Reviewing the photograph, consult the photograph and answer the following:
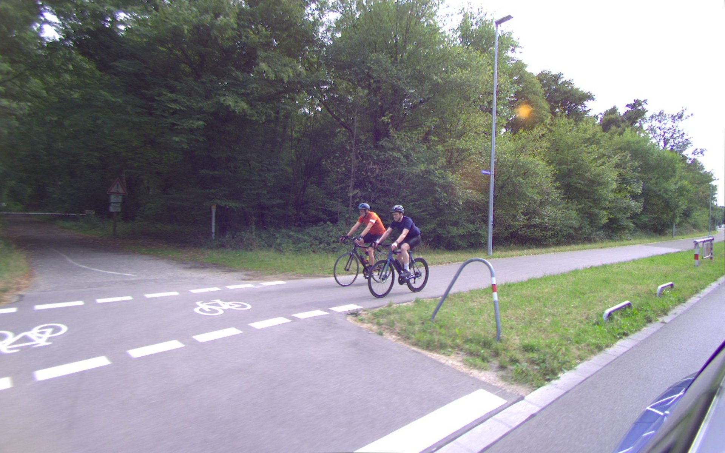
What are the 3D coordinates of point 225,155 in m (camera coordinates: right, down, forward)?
(-4.86, -2.36, 13.74)

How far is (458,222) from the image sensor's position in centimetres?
1599

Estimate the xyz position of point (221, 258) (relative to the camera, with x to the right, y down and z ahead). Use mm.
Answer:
(-4144, 1047, 11389)

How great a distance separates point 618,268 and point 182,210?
16004 millimetres

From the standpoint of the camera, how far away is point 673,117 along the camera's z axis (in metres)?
48.6

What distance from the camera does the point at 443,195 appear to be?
15.2m

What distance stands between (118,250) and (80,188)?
2457 centimetres

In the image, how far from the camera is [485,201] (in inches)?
695

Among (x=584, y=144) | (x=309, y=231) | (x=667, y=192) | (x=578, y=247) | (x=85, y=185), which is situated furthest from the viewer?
(x=667, y=192)

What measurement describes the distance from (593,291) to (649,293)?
38.9 inches

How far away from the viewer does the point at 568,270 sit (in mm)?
10678

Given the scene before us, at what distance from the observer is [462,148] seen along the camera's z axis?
593 inches

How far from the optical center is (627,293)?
7560mm

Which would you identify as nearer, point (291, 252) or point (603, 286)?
point (603, 286)

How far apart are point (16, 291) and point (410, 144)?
1066cm

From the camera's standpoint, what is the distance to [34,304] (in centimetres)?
550

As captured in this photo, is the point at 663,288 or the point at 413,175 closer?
the point at 663,288

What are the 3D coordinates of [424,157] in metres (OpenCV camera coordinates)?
(2.59, -2.38, 14.50)

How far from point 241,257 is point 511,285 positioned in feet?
25.1

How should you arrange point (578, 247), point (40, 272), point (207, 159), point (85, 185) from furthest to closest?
1. point (85, 185)
2. point (578, 247)
3. point (207, 159)
4. point (40, 272)

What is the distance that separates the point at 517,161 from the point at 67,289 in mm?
17138

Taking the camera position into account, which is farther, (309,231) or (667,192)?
(667,192)

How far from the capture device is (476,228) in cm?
1617
